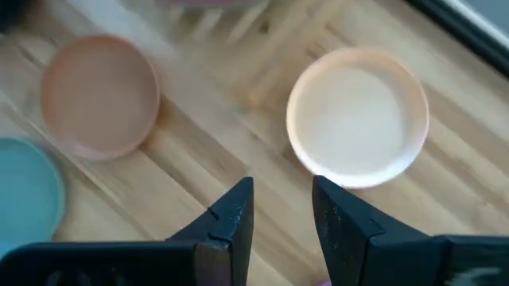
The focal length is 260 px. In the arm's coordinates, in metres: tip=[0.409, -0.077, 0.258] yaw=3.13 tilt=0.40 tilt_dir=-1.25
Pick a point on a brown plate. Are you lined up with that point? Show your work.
Brown plate: pixel (99, 88)
Spot straight below the gripper: (291, 158)
Offset right in the image ≈ -0.294 m
Offset up in the image ≈ 0.109 m
Image right, in the arm's axes = (cos(yaw), sin(yaw)) = (cos(3.13), sin(3.13)) = (-1.000, 0.012)
Image up, in the arm's axes = (-sin(yaw), cos(yaw)) = (-0.012, -1.000)
Move = offset right × image right + offset up × image up = -0.294 × (-1.000, 0.012) + 0.109 × (-0.012, -1.000) = (0.293, -0.113) m
Goal = tip + move = (0.409, -0.077) + (0.293, -0.113) = (0.702, -0.190) m
Distance to move = √(0.293² + (-0.113)²) = 0.314 m
Lined up (within 0.02 m)? 0.314 ≥ 0.02, so no
